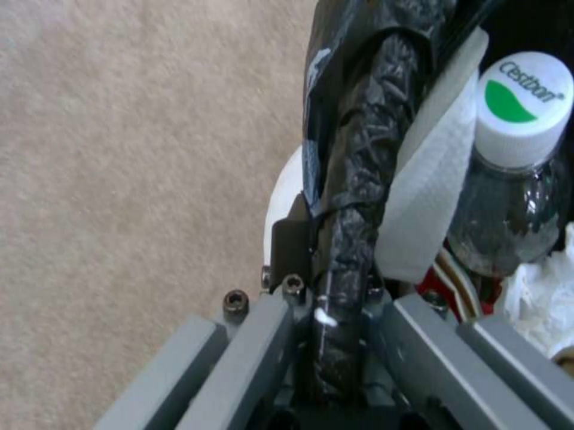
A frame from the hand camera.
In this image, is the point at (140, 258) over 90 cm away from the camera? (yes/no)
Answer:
No.
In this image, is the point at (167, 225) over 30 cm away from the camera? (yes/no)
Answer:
Yes.
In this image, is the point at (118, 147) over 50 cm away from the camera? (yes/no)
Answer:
No.
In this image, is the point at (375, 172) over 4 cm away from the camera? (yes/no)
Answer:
Yes.
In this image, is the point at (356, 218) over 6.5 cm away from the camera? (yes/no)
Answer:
Yes.
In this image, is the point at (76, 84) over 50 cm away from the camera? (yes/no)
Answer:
No.
